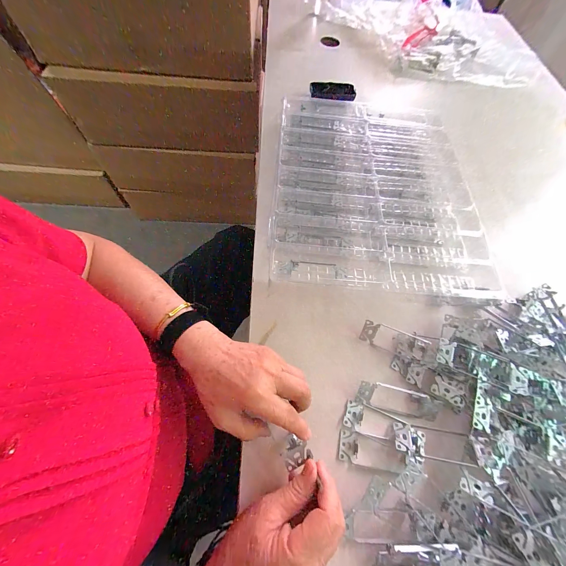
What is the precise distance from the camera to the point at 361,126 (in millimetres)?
508

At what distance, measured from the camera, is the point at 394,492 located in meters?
0.271

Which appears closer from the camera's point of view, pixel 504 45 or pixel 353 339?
pixel 353 339

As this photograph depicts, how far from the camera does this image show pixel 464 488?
274mm

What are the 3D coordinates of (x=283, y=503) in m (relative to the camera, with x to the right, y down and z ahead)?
(0.000, 0.212, 0.237)

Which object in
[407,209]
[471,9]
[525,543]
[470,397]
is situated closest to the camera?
[525,543]

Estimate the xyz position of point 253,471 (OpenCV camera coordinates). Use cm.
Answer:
(-3.4, 22.2, 28.9)

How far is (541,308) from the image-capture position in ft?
1.240

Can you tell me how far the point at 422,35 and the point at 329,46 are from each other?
271 millimetres

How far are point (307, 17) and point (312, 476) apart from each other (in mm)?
1194

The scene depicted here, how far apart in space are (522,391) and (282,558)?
324 mm

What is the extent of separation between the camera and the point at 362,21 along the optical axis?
0.772m

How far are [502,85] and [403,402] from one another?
0.869 metres

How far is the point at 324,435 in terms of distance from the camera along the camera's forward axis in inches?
12.14

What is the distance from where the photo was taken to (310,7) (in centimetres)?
76.0

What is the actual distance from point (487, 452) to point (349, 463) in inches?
6.16

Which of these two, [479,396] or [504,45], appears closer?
[479,396]

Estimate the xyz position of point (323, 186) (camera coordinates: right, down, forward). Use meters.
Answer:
(0.073, -0.173, 0.440)

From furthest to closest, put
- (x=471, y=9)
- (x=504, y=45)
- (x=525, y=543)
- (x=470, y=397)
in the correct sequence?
(x=471, y=9) → (x=504, y=45) → (x=470, y=397) → (x=525, y=543)

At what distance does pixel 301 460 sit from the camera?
0.922ft

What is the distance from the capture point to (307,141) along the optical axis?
0.463 meters

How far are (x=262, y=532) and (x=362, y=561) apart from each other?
0.131 metres

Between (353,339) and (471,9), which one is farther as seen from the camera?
(471,9)
